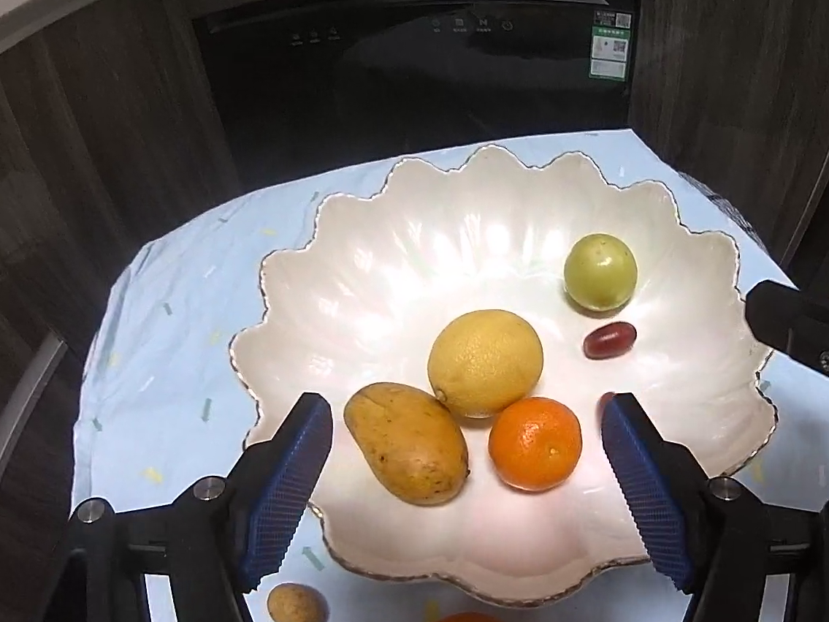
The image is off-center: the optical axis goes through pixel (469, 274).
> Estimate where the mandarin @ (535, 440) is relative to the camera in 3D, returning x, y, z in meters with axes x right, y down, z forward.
[0.031, 0.071, 0.193]
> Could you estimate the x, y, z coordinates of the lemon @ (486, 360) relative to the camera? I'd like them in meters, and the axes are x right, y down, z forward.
[0.009, 0.036, 0.206]
